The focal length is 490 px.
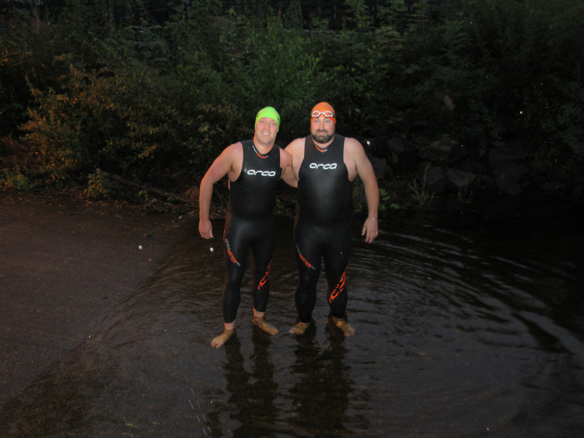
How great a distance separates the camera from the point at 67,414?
3494mm

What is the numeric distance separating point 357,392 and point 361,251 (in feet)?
11.0

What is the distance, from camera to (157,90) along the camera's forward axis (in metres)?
9.07

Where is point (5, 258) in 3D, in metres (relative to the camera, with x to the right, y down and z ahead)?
(-3.51, 0.49, 6.01)

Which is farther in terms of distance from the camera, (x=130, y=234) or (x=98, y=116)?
(x=98, y=116)

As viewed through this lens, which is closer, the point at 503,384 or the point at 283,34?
the point at 503,384

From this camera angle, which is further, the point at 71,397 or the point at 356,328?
the point at 356,328

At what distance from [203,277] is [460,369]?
318 cm

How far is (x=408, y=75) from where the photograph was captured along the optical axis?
523 inches

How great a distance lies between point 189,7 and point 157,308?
10.1m

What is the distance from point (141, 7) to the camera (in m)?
14.3

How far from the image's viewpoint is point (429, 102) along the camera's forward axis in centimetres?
1246

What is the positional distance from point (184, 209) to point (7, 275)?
138 inches

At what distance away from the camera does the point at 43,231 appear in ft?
23.0

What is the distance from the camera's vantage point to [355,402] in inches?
149

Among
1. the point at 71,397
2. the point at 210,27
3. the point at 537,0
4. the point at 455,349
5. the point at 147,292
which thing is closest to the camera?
the point at 71,397

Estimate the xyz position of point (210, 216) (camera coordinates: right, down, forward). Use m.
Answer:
(-1.44, -0.05, 8.64)

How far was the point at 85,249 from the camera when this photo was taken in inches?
258

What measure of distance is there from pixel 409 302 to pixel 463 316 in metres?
0.60

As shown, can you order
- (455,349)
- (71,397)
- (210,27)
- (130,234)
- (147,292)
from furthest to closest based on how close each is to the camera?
(210,27), (130,234), (147,292), (455,349), (71,397)

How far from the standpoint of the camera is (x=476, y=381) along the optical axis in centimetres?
404

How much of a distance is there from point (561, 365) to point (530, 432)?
1.12 metres

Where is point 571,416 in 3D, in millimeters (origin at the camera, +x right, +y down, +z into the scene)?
(2067, 1458, 3625)
